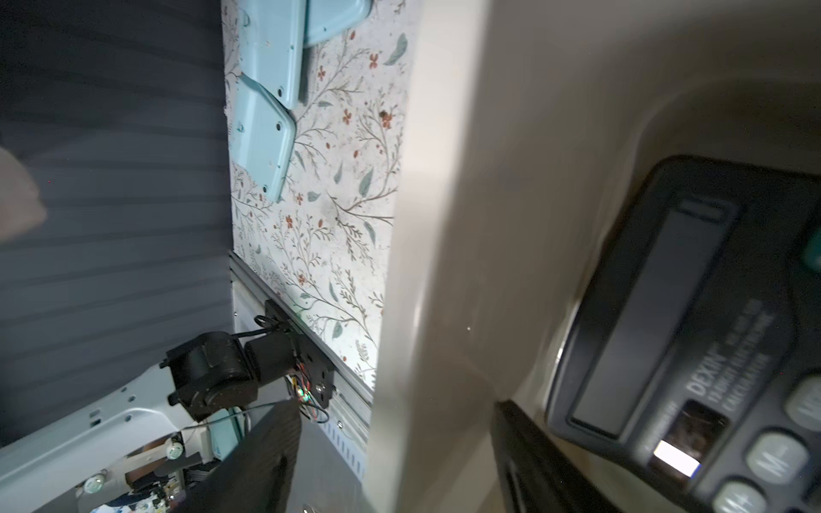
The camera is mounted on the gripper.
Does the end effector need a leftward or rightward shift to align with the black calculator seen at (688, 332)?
right
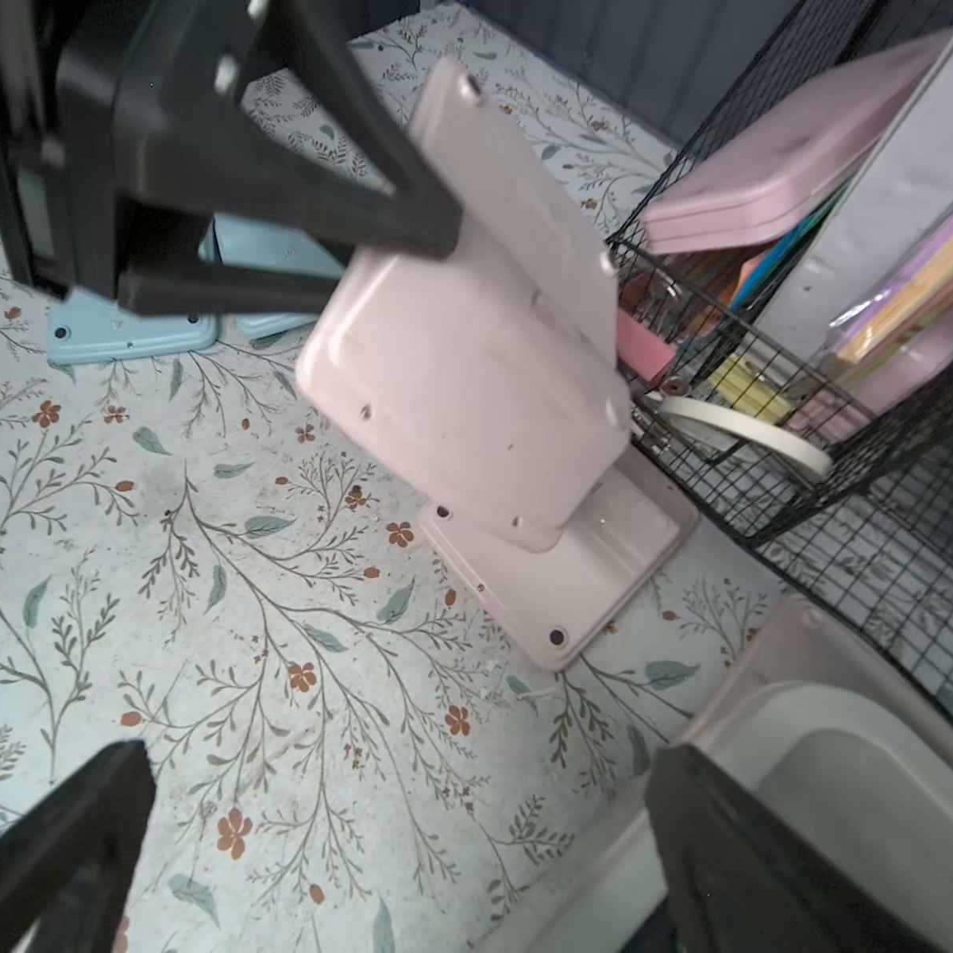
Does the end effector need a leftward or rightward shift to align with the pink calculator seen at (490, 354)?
right
